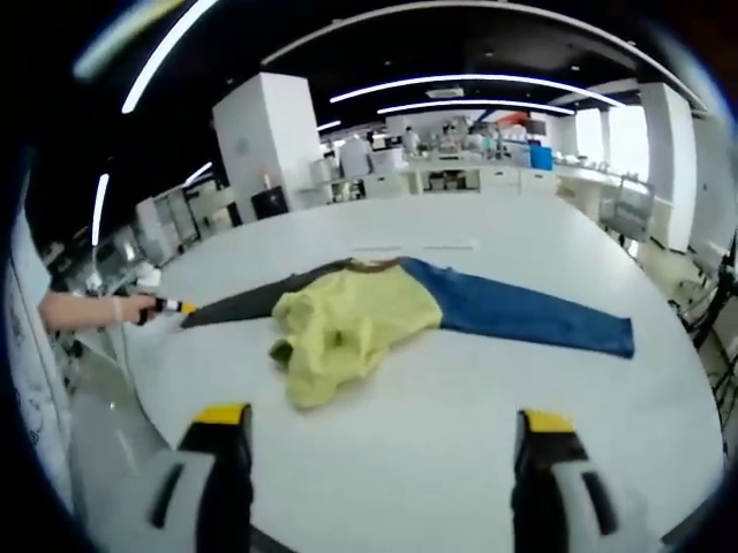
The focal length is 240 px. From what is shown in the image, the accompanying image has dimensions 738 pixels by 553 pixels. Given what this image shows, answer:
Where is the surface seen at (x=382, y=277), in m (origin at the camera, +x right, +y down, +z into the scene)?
(0.005, -0.035, 0.456)

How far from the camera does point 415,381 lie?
0.846ft

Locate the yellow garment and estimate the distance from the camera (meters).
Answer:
[346,328], 0.298 meters

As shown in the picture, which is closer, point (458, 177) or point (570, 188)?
point (570, 188)

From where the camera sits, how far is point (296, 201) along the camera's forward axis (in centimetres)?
278.5

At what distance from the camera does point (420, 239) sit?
595mm

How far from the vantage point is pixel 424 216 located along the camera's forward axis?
29.11 inches

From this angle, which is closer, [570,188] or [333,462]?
[333,462]

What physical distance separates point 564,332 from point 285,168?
3115 mm

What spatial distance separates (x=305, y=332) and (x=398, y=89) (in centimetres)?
659.9

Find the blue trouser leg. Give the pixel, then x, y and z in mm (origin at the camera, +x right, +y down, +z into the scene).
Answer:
[531, 320], at (213, 36, 294)

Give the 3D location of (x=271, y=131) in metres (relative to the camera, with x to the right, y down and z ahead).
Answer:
(-1.284, -1.944, 2.189)

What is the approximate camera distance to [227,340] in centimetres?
38.3

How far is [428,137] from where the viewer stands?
5.12m

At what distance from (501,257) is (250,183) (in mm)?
3291

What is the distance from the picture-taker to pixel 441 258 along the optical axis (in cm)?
49.1

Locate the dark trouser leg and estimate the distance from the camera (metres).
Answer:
(242,303), 0.490 metres

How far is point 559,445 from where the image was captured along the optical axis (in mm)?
58

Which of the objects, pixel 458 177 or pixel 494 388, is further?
pixel 458 177

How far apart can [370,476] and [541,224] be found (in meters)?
0.72
